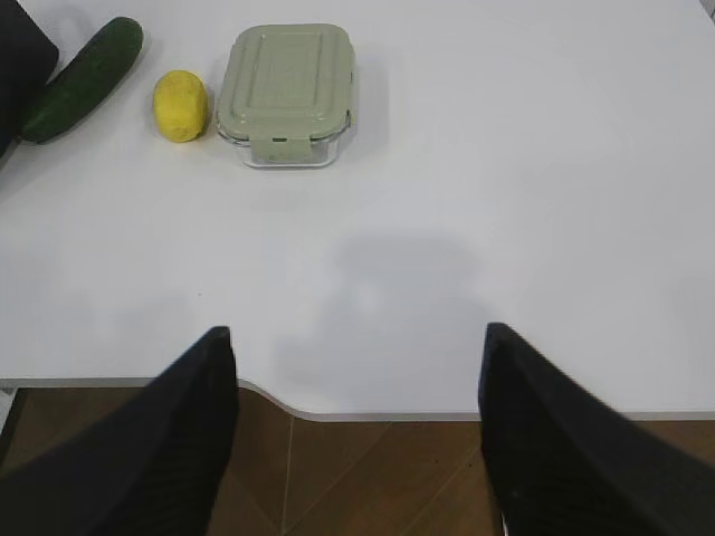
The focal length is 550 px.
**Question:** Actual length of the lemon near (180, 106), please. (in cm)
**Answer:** 6.5

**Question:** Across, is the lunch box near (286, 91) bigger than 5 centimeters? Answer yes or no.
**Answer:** yes

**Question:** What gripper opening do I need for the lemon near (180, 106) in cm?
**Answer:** 4.6

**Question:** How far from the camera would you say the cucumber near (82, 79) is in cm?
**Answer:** 49.8

